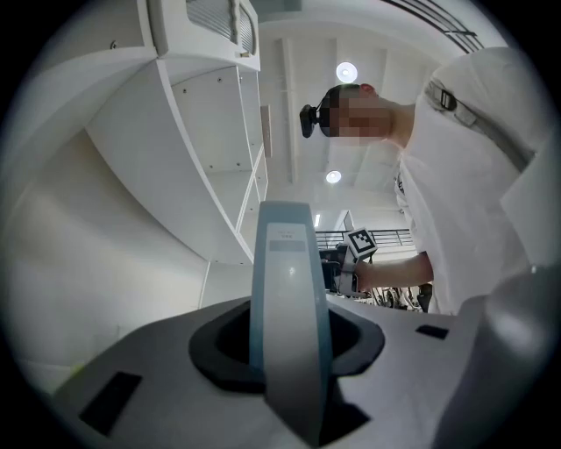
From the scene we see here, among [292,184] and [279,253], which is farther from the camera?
[292,184]

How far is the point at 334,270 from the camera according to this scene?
28.5 cm

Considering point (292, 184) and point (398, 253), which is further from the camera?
point (292, 184)

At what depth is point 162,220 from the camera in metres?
0.310

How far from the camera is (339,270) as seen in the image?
278 mm

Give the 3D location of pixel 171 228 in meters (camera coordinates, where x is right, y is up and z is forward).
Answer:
(-0.348, -0.007, 0.344)

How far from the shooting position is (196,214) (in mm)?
281

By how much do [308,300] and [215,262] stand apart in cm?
64.9

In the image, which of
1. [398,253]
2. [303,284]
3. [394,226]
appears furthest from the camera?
[394,226]

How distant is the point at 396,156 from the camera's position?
147.42 inches

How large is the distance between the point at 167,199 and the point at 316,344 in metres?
0.353

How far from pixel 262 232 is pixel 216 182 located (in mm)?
501

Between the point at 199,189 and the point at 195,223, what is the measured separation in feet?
0.451

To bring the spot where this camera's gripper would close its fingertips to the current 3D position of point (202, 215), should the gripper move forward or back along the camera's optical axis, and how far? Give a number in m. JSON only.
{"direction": "forward", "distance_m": 0.174}

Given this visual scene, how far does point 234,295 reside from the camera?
20.95 inches

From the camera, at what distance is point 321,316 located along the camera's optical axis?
7.2 centimetres

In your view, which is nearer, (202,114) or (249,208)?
(202,114)

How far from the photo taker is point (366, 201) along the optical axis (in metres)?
5.221

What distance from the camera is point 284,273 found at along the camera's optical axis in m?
0.085

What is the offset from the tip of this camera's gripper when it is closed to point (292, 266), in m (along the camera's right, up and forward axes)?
(-0.001, 0.026, -0.022)

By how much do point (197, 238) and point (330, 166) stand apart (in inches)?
206.47

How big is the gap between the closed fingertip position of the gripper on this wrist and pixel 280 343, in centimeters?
5.1

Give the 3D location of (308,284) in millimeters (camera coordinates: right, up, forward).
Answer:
(17, -39, 82)

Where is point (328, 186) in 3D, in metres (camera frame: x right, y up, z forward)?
(1.969, 1.710, 5.377)

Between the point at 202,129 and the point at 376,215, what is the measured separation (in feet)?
20.581

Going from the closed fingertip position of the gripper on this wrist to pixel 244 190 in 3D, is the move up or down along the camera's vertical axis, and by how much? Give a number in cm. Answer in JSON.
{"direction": "up", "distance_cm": 18.2}

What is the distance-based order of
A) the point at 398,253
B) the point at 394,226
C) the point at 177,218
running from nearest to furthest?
1. the point at 177,218
2. the point at 398,253
3. the point at 394,226
